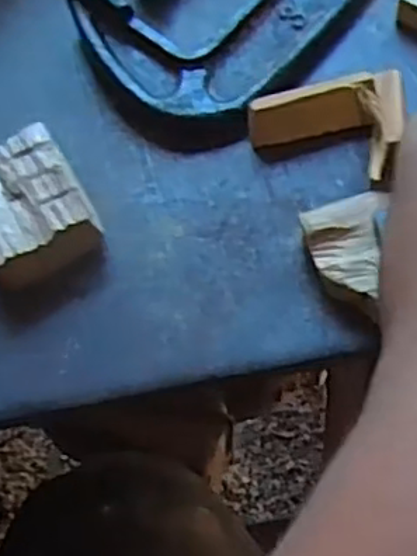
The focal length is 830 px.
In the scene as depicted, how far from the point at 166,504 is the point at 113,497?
0.121 feet

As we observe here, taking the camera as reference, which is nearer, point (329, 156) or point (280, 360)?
point (280, 360)

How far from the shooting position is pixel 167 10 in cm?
34.2

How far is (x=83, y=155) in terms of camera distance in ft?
1.015

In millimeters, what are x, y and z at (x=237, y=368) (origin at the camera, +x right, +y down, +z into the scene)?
(10, 29, 264)

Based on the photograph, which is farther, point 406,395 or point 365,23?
point 365,23

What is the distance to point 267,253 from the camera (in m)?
0.283

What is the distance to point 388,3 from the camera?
330 millimetres

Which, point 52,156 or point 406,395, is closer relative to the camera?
point 406,395

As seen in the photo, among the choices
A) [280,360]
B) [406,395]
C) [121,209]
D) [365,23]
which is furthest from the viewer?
[365,23]

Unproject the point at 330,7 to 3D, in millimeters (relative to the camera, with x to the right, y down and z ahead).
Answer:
(46, -101, 321)

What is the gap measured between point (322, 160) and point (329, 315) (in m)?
0.062

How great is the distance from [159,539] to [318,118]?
0.271 m

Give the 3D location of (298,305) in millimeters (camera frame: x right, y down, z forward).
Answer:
(30, 9, 272)

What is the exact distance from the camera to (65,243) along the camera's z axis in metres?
0.289

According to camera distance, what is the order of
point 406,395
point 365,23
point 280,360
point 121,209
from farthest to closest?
1. point 365,23
2. point 121,209
3. point 280,360
4. point 406,395

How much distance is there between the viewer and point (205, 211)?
0.965 ft

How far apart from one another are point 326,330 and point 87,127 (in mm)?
118

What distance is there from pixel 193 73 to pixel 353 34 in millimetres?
66

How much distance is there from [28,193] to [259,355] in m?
0.090

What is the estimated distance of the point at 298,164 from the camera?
299mm

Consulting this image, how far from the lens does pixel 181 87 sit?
0.307 metres

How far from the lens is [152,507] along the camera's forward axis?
0.461 m
